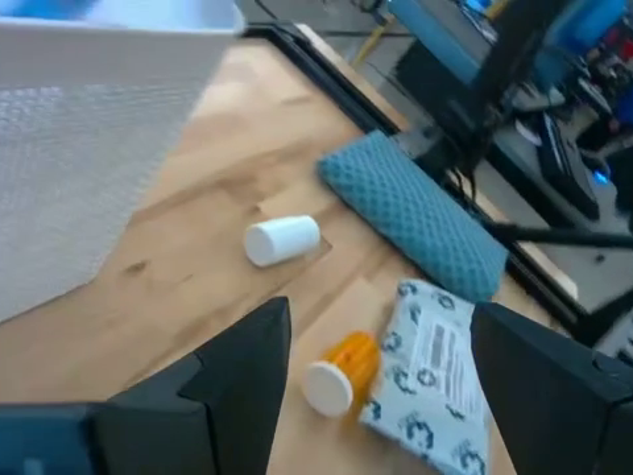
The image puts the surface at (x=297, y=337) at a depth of 0.389 m.
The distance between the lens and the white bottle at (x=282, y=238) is 0.407 m.
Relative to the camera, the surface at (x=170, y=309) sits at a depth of 0.339 m.
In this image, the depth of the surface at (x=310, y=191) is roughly 0.526 m.
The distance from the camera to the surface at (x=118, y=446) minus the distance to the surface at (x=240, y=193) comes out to -0.419 m.
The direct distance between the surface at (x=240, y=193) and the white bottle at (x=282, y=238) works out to 0.085 m.
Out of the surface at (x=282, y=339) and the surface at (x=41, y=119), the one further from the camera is the surface at (x=41, y=119).
